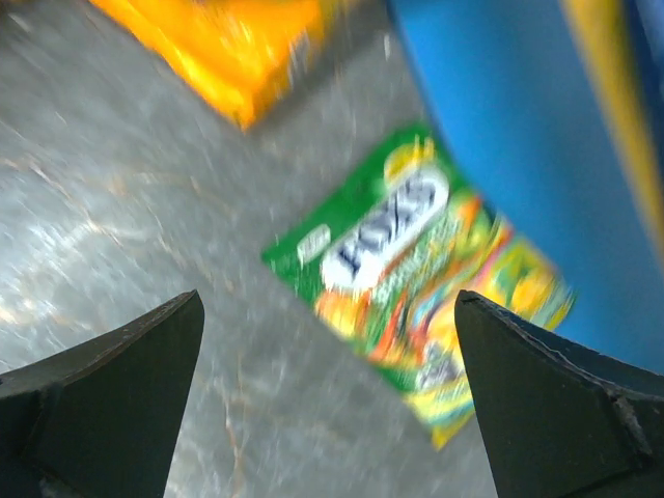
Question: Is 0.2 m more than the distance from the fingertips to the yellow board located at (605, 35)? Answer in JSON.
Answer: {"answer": true}

